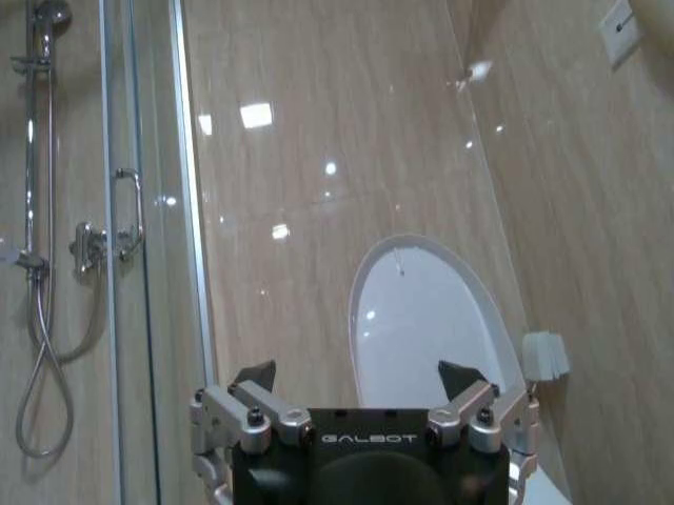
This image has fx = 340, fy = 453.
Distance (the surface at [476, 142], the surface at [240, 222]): 0.912m
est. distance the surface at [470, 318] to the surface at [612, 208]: 0.387m
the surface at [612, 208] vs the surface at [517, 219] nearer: The surface at [612, 208]
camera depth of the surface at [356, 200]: 1.220m
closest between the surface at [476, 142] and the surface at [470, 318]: The surface at [470, 318]
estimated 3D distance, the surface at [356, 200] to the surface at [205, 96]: 0.622m
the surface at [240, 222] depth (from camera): 1.161m
